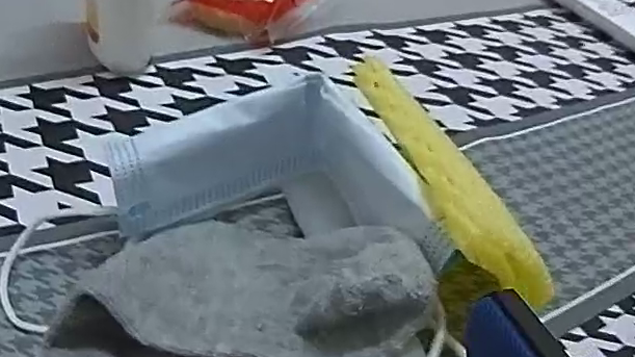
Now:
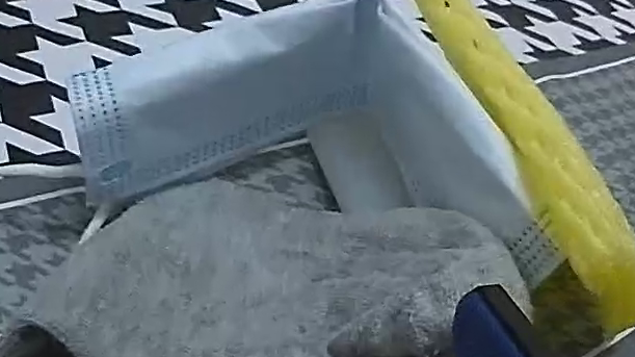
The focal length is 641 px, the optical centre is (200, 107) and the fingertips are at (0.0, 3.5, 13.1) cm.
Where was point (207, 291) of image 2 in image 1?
[203, 283]
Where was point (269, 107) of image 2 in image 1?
[248, 165]
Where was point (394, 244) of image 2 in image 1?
[339, 253]
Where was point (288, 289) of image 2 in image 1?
[262, 287]
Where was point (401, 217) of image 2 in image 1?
[344, 233]
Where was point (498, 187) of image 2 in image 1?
[407, 204]
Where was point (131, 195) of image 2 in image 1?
[151, 229]
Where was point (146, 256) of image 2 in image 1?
[161, 261]
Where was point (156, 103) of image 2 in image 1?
[165, 160]
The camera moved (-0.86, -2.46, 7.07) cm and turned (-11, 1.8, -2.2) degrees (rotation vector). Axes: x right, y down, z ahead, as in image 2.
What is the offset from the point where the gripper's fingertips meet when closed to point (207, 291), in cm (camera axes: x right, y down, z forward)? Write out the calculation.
Match in image 1: (203, 283)
Lens distortion: small
Without the rotation = (203, 283) rotated by (11, -1.8, 2.2) degrees = (179, 155)
Parallax in y = 155 − 291 = -136 px
Pixels from centre = 155 − 107 = 48 px
Depth = (focal length × move down − pixels from centre × move ahead) ÷ parallax = (641 × (-2.46) − 48 × 7.07) ÷ (-136) = (-1576.86 − 339.36) ÷ (-136) = -1916.22 ÷ (-136) = 14.1 cm
Right of the camera ≈ 0.2 cm
Down from the camera ≈ 4.2 cm
From the fingertips = (right, down, depth) − fingertips = (0.2, 4.2, 14.1) − (0.0, 3.5, 13.1) = (0.2, 0.7, 1.0) cm
Between the fingers? maybe
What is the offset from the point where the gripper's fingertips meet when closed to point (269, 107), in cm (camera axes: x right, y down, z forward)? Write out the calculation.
Match in image 1: (248, 165)
Lens distortion: small
Without the rotation = (248, 165) rotated by (11, -1.8, 2.2) degrees = (228, 43)
Parallax in y = 43 − 107 = -64 px
Pixels from centre = 43 − 107 = -64 px
Depth = (focal length × move down − pixels from centre × move ahead) ÷ parallax = (641 × (-2.46) − (-64) × 7.07) ÷ (-64) = (-1576.86 − (-452.48)) ÷ (-64) = -1124.38 ÷ (-64) = 17.6 cm
Right of the camera = (x − centre x) × depth ÷ focal length = (269 − 200) × 17.6 ÷ 641 = 1.9 cm
Down from the camera = (y − centre y) × depth ÷ focal length = (107 − 107) × 17.6 ÷ 641 = 0.0 cm
From the fingertips = (right, down, depth) − fingertips = (1.9, 0.0, 17.6) − (0.0, 3.5, 13.1) = (1.9, -3.5, 4.5) cm
Between the fingers? no
